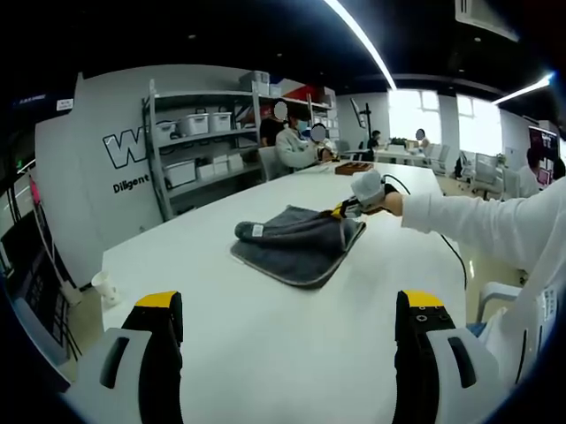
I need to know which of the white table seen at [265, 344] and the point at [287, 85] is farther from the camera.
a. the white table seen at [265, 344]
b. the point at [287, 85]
b
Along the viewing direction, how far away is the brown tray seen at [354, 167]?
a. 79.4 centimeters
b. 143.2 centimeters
b
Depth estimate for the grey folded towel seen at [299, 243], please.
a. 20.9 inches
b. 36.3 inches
a
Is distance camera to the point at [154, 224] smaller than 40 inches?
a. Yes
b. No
b
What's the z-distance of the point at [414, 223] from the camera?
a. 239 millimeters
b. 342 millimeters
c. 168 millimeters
b
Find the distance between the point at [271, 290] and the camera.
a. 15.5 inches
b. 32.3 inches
a
